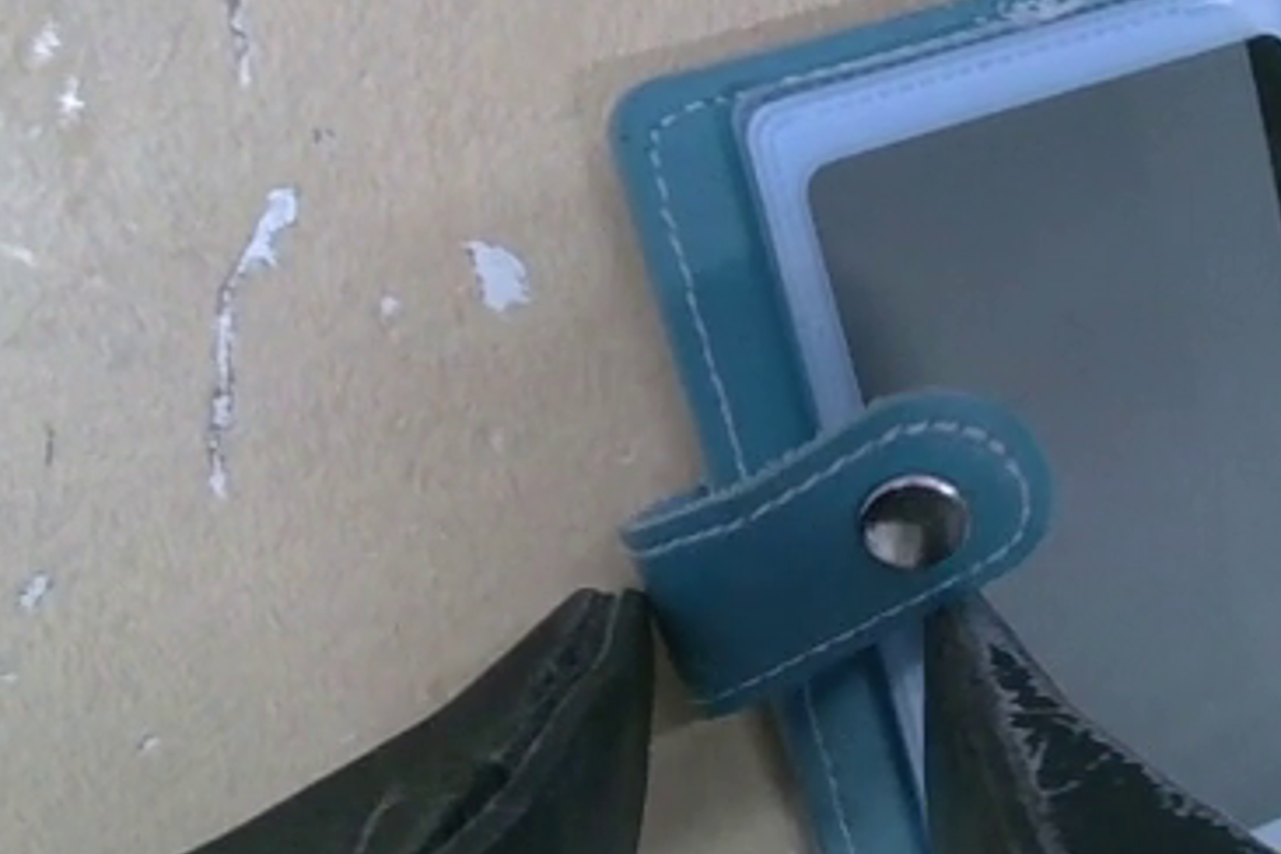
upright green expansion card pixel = Upright green expansion card not found
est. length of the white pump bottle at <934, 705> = White pump bottle not found
width across the snap strap at <845, 551> = 1.8cm
